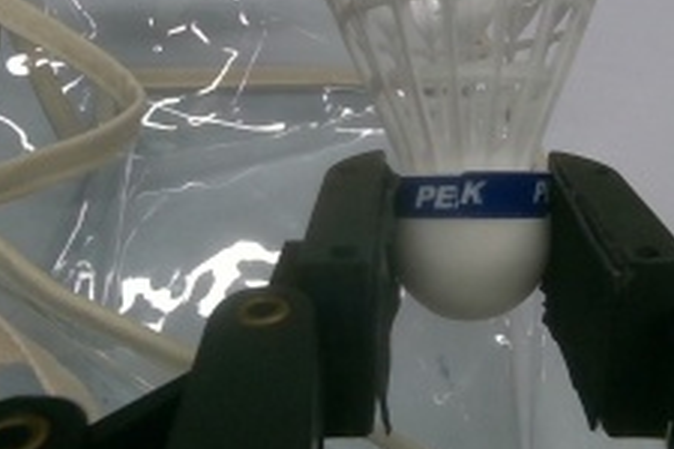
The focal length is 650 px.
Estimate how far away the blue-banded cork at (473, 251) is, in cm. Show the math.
Real span ≈ 2.2 cm
Opposite edges: (473, 172), (473, 318)
Apparent span = 318 - 172 = 146 px
Depth = focal length × real span / apparent span = 650 × 2.2 / 146 = 9.8 cm
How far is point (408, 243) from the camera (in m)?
0.096
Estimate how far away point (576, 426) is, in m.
0.329
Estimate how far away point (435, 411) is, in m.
0.316
